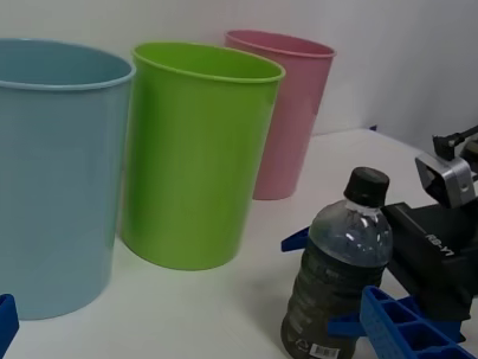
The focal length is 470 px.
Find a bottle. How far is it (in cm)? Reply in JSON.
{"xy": [336, 282], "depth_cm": 33.9}
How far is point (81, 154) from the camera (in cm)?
34.6
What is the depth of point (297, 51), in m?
0.69
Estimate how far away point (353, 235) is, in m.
0.33
